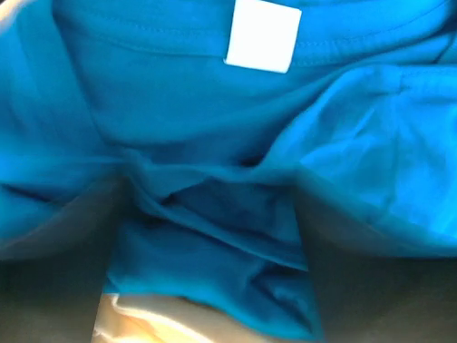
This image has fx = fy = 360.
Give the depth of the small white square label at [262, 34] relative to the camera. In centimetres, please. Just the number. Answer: 13.1
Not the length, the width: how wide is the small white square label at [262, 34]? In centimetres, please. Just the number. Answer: 2.5
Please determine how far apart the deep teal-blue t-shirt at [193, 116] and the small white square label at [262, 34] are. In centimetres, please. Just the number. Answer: 4.0
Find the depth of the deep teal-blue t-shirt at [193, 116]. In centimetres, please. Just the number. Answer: 13.4
